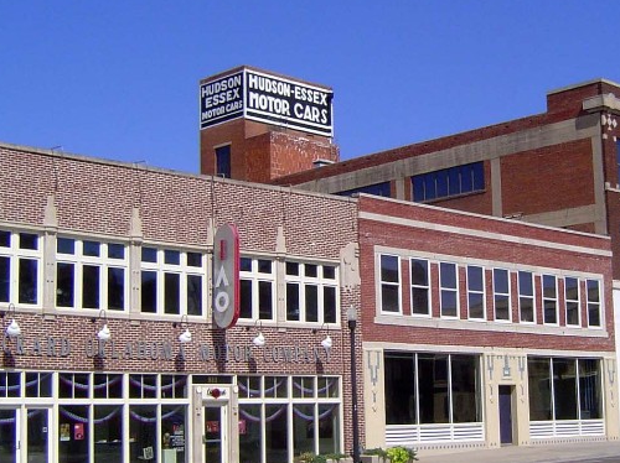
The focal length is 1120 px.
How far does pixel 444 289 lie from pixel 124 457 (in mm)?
15136

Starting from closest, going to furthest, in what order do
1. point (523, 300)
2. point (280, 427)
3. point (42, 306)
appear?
point (42, 306), point (280, 427), point (523, 300)

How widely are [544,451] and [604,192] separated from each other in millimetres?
14031

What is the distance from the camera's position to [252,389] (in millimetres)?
35058

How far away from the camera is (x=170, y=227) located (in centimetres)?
3333

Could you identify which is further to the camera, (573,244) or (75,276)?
(573,244)

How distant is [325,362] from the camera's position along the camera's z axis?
122 ft

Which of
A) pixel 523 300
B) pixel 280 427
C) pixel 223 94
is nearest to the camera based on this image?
pixel 280 427

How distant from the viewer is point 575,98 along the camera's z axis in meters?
50.7

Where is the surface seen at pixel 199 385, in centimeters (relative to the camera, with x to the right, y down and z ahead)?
(-330, 460, 3351)

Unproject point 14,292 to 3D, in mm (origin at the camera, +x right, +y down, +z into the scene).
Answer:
(-7768, 1621, 29981)

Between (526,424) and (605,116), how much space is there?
14.8 meters

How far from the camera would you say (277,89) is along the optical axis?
7268 cm

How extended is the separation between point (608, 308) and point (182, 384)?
2320 centimetres

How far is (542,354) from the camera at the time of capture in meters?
45.4

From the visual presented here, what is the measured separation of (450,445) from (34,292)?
1769 cm

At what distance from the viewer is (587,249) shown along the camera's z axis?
48.1 m

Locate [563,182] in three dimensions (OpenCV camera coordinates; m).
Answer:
(11.70, -2.27, 50.88)

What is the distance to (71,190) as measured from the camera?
103 ft

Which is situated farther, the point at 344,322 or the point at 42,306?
the point at 344,322

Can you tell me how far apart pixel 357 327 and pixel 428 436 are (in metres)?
5.42

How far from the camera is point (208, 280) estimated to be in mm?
34152

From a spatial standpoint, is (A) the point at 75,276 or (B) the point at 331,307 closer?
(A) the point at 75,276
